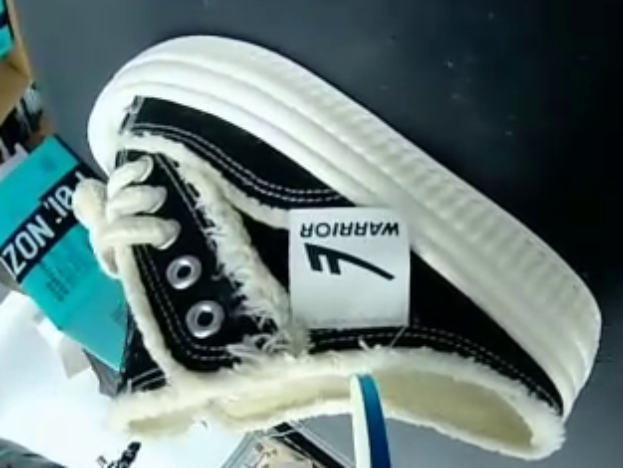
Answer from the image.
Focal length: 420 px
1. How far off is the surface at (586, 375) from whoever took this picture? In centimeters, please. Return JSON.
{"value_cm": 11.7}
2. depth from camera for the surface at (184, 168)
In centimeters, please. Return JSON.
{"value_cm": 14.1}
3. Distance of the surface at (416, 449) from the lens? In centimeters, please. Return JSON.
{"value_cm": 36.5}
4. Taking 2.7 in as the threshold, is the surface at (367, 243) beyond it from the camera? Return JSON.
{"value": true}
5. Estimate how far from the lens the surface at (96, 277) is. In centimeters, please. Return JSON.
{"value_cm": 40.3}
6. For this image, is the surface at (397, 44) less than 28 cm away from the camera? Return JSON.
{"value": true}
